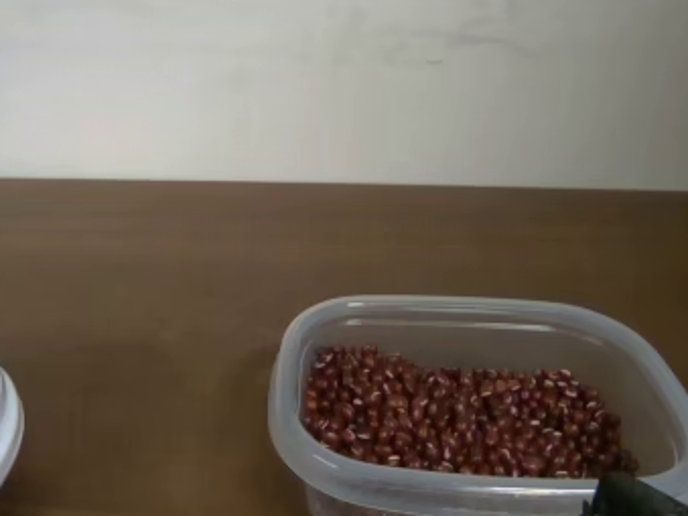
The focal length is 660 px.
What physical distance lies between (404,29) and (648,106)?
0.748 ft

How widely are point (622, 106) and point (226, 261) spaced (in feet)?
1.241

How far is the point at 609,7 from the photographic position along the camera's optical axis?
1.866 ft

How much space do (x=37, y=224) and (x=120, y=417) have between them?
0.860ft

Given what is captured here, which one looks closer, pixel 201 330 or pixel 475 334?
pixel 475 334

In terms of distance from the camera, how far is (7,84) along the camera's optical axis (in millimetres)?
577

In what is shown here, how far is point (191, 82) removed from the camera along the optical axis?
58.4cm

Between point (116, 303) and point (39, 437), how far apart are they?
12.6 centimetres

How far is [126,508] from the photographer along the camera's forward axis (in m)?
0.293

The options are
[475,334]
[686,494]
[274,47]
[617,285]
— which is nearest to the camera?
[686,494]

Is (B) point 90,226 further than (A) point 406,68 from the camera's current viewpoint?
No

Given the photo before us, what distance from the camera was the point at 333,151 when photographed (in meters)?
0.619

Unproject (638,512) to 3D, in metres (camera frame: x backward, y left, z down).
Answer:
(-0.086, -0.037, 0.032)

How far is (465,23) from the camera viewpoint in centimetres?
57.0

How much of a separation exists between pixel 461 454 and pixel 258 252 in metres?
0.278

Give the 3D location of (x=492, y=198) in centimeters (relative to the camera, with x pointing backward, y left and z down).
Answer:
(-61.6, -13.2, -5.4)

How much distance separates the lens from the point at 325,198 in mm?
602

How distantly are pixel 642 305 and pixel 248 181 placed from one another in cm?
35.0

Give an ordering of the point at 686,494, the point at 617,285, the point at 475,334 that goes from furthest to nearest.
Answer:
the point at 617,285 → the point at 475,334 → the point at 686,494

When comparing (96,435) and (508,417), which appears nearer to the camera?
(508,417)

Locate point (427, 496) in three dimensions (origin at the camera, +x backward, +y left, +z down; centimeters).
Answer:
(-22.4, -2.7, 8.0)

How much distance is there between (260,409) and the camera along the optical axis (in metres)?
0.357

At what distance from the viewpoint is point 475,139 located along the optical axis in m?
0.619
